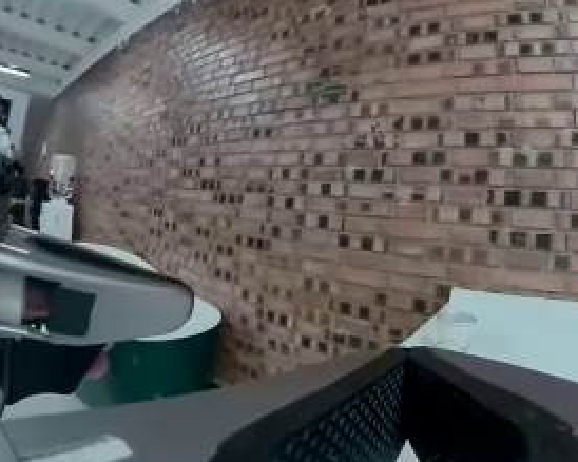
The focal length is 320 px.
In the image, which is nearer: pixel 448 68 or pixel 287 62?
pixel 448 68

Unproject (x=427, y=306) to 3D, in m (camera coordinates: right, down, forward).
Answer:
(0.423, 0.253, 0.939)

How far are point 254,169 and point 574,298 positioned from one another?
1343 millimetres

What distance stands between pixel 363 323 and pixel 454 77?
91.4 centimetres

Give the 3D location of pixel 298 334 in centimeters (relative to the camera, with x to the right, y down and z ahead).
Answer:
(2.6, 41.6, 130.4)

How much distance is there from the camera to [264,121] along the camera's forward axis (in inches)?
57.16

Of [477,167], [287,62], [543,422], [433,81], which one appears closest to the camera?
[543,422]

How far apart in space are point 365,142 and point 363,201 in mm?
216

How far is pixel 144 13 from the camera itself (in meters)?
2.77

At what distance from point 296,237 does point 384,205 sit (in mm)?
408

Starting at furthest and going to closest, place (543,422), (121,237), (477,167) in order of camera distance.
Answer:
(121,237), (477,167), (543,422)

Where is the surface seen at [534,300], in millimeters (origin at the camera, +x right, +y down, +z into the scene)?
(662, 220, 704)

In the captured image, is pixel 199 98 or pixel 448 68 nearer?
pixel 448 68

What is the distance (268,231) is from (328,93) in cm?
62.2

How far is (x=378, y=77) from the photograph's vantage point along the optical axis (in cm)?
105.7

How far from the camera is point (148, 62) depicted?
8.067ft

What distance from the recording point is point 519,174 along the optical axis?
2.403 feet

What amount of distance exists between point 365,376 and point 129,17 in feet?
13.66

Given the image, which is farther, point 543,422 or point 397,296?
point 397,296

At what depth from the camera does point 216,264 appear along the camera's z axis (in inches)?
65.21

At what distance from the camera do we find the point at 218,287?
5.409 ft

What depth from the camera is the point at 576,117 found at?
1.990 feet

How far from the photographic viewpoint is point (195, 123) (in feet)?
6.07
